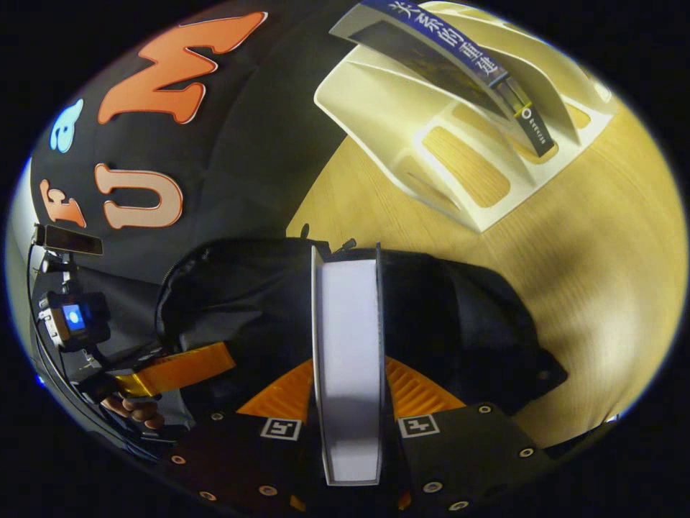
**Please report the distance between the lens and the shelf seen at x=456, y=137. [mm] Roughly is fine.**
263

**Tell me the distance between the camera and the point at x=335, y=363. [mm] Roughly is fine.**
110

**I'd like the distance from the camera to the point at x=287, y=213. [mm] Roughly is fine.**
757

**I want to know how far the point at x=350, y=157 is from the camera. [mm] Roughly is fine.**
500

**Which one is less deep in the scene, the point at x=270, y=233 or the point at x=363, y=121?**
point at x=363, y=121

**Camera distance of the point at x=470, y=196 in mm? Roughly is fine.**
250

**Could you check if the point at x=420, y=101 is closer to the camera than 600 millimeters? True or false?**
true

